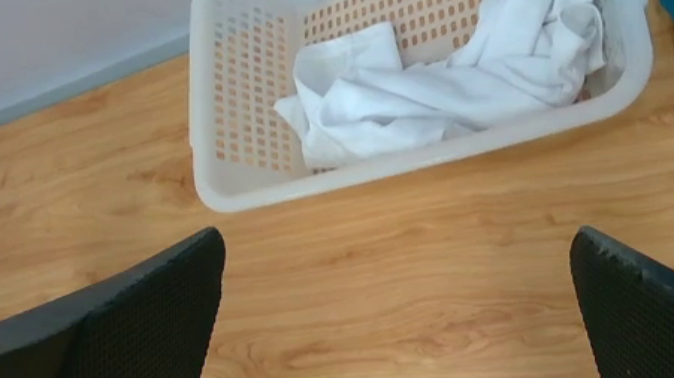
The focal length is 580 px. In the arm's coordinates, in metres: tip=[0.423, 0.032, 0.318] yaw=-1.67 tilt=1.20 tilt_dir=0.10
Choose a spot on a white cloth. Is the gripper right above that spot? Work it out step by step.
White cloth: pixel (357, 105)
Going straight down, the gripper lands at: (592, 302)
Offset right in the image ~ -0.149 m
Offset up in the image ~ 0.146 m
Image right, in the arm's axes = (cos(yaw), sin(yaw)) = (cos(-1.67), sin(-1.67)) = (-0.099, -0.995)
Image up, in the arm's axes = (-sin(yaw), cos(yaw)) = (0.995, -0.099)
Move = offset right * image right + offset up * image up = -0.149 * (-0.099, -0.995) + 0.146 * (0.995, -0.099) = (0.160, 0.134) m
Target = tip + move = (0.423, 0.032) + (0.160, 0.134) = (0.583, 0.166) m
Distance to move = sqrt(0.160**2 + 0.134**2) = 0.209 m
Lined up (within 0.02 m)? 0.209 >= 0.02, so no
